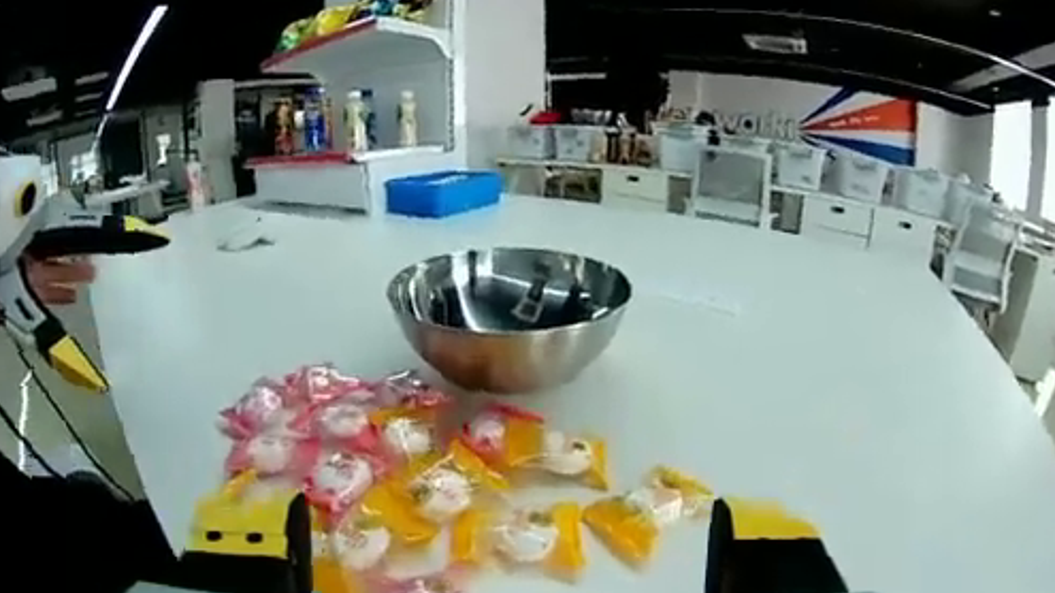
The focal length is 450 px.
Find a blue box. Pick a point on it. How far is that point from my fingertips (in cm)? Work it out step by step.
Where the fingertips would meet: pixel (532, 468), depth ≈ 12.8 cm
Blue box: pixel (444, 193), depth ≈ 106.9 cm
Ahead = object depth - fingertip depth = 106.9 - 12.8 = 94.1 cm
Right of the fingertips ≈ -13.4 cm
Down from the fingertips ≈ -27.9 cm
Total distance = sqrt(ahead^2 + right^2 + down^2) = sqrt(94.1^2 + (-13.4)^2 + (-27.9)^2) = 99.1 cm
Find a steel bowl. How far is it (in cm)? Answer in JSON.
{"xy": [529, 346], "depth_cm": 28.6}
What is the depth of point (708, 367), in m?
0.393
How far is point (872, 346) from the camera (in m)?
0.397
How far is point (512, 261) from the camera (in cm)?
45.2
